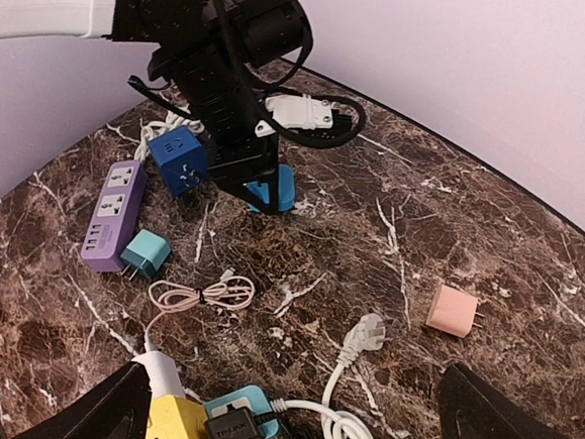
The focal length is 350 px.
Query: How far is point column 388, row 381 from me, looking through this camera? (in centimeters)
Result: 29.3 centimeters.
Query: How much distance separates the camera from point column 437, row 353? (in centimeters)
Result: 30.5 centimeters.
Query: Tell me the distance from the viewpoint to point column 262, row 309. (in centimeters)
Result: 34.4 centimeters.
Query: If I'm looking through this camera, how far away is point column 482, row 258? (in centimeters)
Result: 36.6 centimeters.
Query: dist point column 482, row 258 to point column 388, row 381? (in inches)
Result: 7.3 inches.
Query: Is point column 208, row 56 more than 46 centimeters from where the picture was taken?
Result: No.
